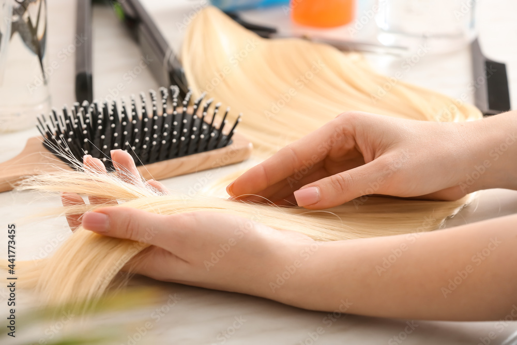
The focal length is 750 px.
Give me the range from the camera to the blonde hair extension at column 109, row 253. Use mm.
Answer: 463 mm
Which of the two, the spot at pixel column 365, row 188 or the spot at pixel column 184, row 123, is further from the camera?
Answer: the spot at pixel column 184, row 123
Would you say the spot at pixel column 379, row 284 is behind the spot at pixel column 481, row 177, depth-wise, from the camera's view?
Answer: nope
